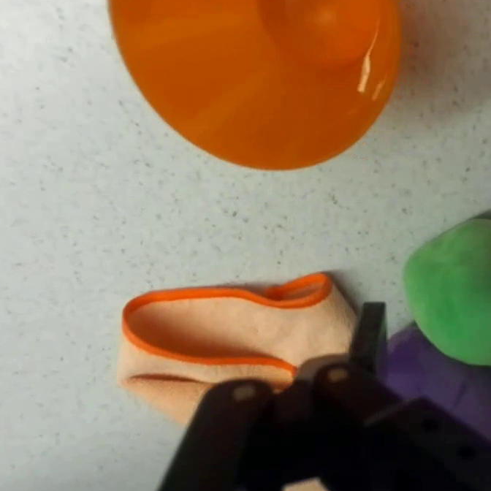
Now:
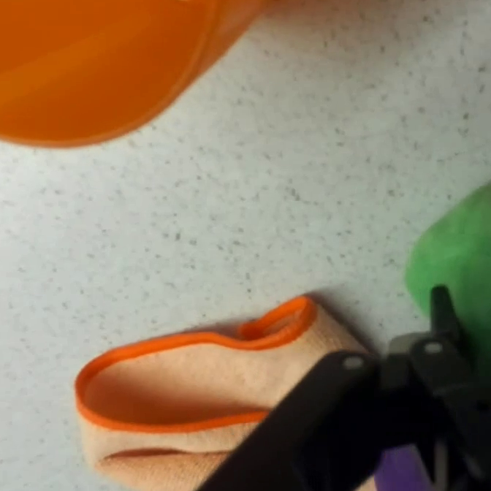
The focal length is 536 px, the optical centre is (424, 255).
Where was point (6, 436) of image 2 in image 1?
[29, 351]
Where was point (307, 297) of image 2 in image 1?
[324, 275]
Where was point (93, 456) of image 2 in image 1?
[124, 373]
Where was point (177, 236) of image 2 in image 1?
[234, 213]
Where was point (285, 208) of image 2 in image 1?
[323, 208]
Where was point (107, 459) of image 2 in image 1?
[132, 379]
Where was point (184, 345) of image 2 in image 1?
[217, 297]
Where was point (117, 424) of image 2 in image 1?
[154, 349]
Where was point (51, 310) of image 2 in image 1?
[109, 252]
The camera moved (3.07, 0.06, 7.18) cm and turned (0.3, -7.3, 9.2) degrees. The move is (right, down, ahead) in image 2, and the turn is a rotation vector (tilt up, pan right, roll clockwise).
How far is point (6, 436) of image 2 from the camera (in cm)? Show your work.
Same point in image 1: (29, 351)
Lens distortion: small
With the camera's turn undone = (29, 351) rotated by (-0.3, 7.3, -9.2) degrees = (144, 398)
Disparity in x = 144 − 6 = 138 px
Pixels from centre = 144 − 424 = -280 px
Depth = (focal length × move right − pixels from centre × move ahead) / disparity = (536 × 3.07 − (-280) × 7.18) / 138 = (1645.52 − (-2010.4)) / 138 = 3655.92 / 138 = 26.5 cm
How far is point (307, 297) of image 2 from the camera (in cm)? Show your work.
Same point in image 1: (324, 275)
Lens distortion: small
With the camera's turn undone = (324, 275) rotated by (-0.3, 7.3, -9.2) degrees = (398, 288)
Disparity in x = 398 − 307 = 91 px
Pixels from centre = 398 − 424 = -26 px
Depth = (focal length × move right − pixels from centre × move ahead) / disparity = (536 × 3.07 − (-26) × 7.18) / 91 = (1645.52 − (-186.68)) / 91 = 1832.2 / 91 = 20.1 cm
